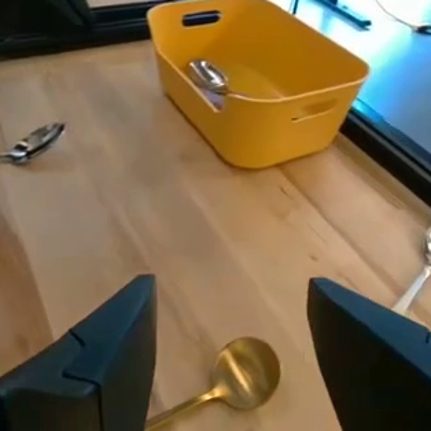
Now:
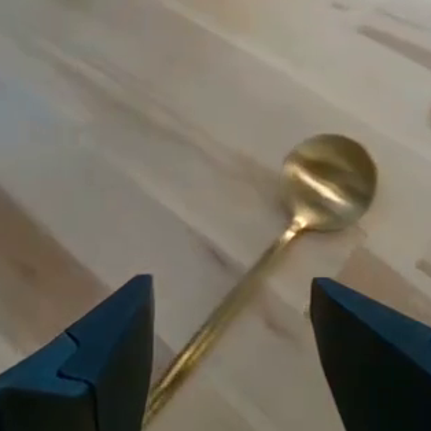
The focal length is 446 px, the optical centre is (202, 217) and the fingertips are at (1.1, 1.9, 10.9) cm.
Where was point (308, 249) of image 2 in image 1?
[215, 414]
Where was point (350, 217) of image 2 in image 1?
[250, 403]
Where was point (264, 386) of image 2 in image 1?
out of view
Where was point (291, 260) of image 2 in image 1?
[200, 416]
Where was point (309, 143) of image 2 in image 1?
[245, 340]
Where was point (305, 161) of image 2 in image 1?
[236, 352]
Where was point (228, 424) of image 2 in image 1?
out of view
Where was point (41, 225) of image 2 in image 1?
[46, 315]
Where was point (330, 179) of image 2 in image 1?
[247, 371]
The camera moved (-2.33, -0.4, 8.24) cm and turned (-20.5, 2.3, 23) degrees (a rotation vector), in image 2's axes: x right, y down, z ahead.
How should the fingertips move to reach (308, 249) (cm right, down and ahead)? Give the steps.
In image 1: (215, 414)
Lens distortion: small
Corrected for the turn = (215, 414) rotated by (20.5, -2.3, -23) degrees = (236, 231)
Parallax in x = 236 - 308 = -72 px
Pixels from centre = 236 - 202 = 34 px
Depth = (focal length * move right - pixels from centre * move ahead) / parallax = (446 * (-2.33) - 34 * 8.24) / (-72) = (-1039.18 - 280.16) / (-72) = -1319.34 / (-72) = 18.3 cm
Right of the camera = (x - centre x) * depth / focal length = (308 - 202) * 18.3 / 446 = 4.3 cm
Down from the camera = (y - centre y) * depth / focal length = (249 - 217) * 18.3 / 446 = 1.3 cm
Offset = (right, down, depth) - fingertips = (4.3, 1.3, 18.3) - (1.1, 1.9, 10.9) = (3.2, -0.6, 7.4) cm
Between the fingers? no
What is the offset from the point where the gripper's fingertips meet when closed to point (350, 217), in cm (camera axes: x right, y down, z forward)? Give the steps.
In image 1: (250, 403)
Lens distortion: small
Corrected for the turn = (250, 403) rotated by (20.5, -2.3, -23) degrees = (263, 210)
Parallax in x = 263 - 350 = -87 px
Pixels from centre = 263 - 202 = 61 px
Depth = (focal length * move right - pixels from centre * move ahead) / parallax = (446 * (-2.33) - 61 * 8.24) / (-87) = (-1039.18 - 502.64) / (-87) = -1541.82 / (-87) = 17.7 cm
Right of the camera = (x - centre x) * depth / focal length = (350 - 202) * 17.7 / 446 = 5.9 cm
Down from the camera = (y - centre y) * depth / focal length = (217 - 217) * 17.7 / 446 = 0.0 cm
Offset = (right, down, depth) - fingertips = (5.9, 0.0, 17.7) - (1.1, 1.9, 10.9) = (4.8, -1.9, 6.8) cm
Between the fingers? no
